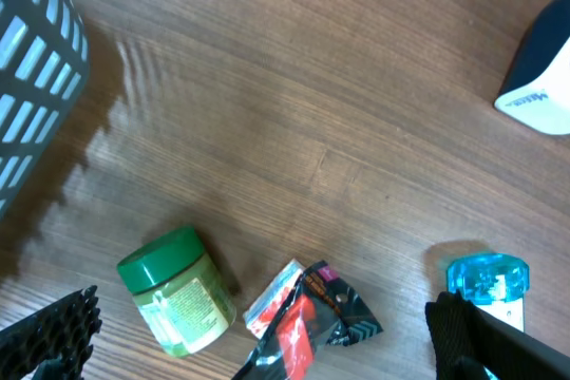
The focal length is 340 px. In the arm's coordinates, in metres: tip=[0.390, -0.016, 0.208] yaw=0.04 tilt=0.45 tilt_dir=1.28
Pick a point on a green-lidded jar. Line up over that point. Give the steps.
Green-lidded jar: at (169, 273)
Where the gripper would land: (223, 219)
Gap right in the picture ≈ -0.041 m
Gap up in the picture ≈ -0.031 m
Picture right, in the arm's axes = (cos(yaw), sin(yaw)) = (cos(0.04), sin(0.04)) = (0.999, 0.040)
Picture up, in the arm's axes = (-sin(yaw), cos(yaw)) = (-0.040, 0.999)
Move = gap right × picture right + gap up × picture up = -0.041 × (0.999, 0.040) + (-0.031) × (-0.040, 0.999) = (-0.040, -0.033) m
Target = tip + move = (0.390, -0.016) + (-0.040, -0.033) = (0.350, -0.049) m
Length of the move = √((-0.040)² + (-0.033)²) = 0.052 m
Lined up before the move (within 0.02 m)? 0.052 ≥ 0.02, so no
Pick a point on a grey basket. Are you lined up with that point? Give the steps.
Grey basket: at (6, 46)
Where the gripper would land: (223, 219)
Gap right in the picture ≈ -0.103 m
Gap up in the picture ≈ 0.094 m
Picture right, in the arm's axes = (cos(yaw), sin(yaw)) = (cos(0.04), sin(0.04)) = (0.999, 0.040)
Picture up, in the arm's axes = (-sin(yaw), cos(yaw)) = (-0.040, 0.999)
Move = gap right × picture right + gap up × picture up = -0.103 × (0.999, 0.040) + 0.094 × (-0.040, 0.999) = (-0.107, 0.090) m
Target = tip + move = (0.390, -0.016) + (-0.107, 0.090) = (0.283, 0.074) m
Length of the move = √((-0.107)² + 0.090²) = 0.140 m
Lined up (within 0.02 m)? 0.140 ≥ 0.02, so no
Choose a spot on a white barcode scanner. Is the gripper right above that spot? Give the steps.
White barcode scanner: at (549, 96)
Where the gripper would land: (223, 219)
Gap right in the picture ≈ 0.284 m
Gap up in the picture ≈ 0.112 m
Picture right, in the arm's axes = (cos(yaw), sin(yaw)) = (cos(0.04), sin(0.04)) = (0.999, 0.040)
Picture up, in the arm's axes = (-sin(yaw), cos(yaw)) = (-0.040, 0.999)
Move = gap right × picture right + gap up × picture up = 0.284 × (0.999, 0.040) + 0.112 × (-0.040, 0.999) = (0.279, 0.123) m
Target = tip + move = (0.390, -0.016) + (0.279, 0.123) = (0.669, 0.107) m
Length of the move = √(0.279² + 0.123²) = 0.305 m
Lined up (within 0.02 m)? 0.305 ≥ 0.02, so no
